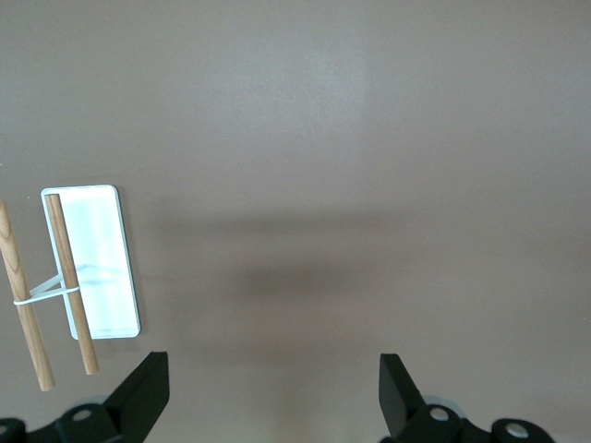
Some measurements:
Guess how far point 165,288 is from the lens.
54.7 cm.
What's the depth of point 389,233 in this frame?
52.9 cm.
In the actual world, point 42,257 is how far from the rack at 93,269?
8.1 cm.
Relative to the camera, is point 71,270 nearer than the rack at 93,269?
Yes.
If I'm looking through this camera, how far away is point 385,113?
48.9 cm.
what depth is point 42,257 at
53.4 cm.
